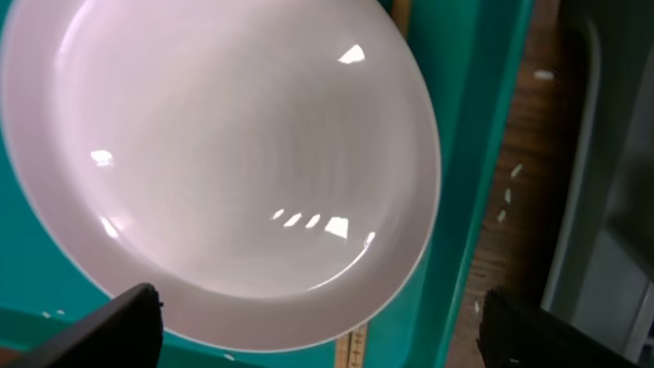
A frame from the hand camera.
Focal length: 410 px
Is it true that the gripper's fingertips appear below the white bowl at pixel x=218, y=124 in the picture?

Yes.

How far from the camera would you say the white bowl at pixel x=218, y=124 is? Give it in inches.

6.9in.

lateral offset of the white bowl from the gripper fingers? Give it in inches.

Left 1.7in.

